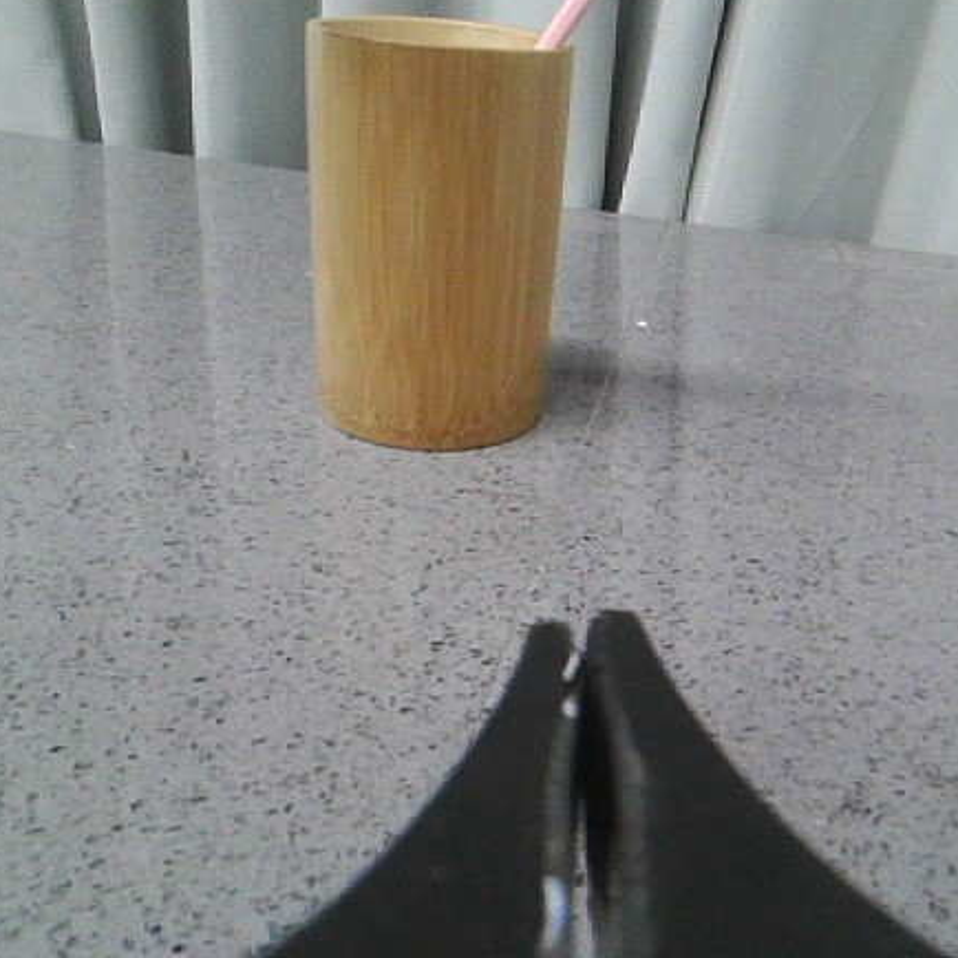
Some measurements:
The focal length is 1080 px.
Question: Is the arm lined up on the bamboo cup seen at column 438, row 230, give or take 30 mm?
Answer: no

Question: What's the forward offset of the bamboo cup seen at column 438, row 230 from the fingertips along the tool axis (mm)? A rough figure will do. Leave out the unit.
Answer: 221

